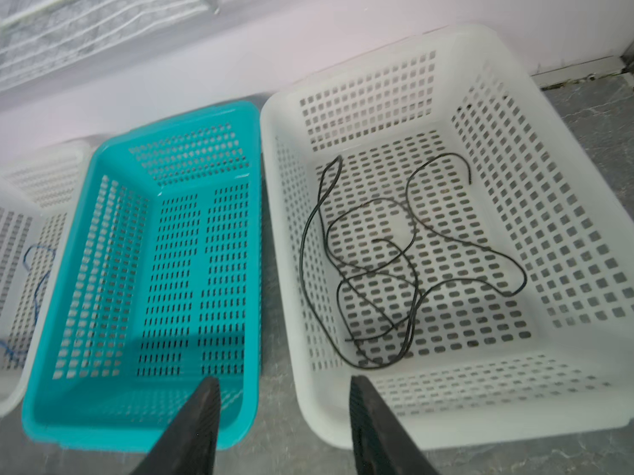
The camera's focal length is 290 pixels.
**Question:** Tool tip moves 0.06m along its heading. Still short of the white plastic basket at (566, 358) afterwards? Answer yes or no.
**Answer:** yes

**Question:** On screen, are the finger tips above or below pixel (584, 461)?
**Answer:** above

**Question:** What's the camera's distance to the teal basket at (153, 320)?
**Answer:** 0.405m

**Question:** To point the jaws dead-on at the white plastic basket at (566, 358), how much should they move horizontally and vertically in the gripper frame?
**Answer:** right 0.238m and down 0.111m

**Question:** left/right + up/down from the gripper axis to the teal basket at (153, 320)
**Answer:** left 0.181m and down 0.204m

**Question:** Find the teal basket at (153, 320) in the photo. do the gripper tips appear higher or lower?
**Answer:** lower

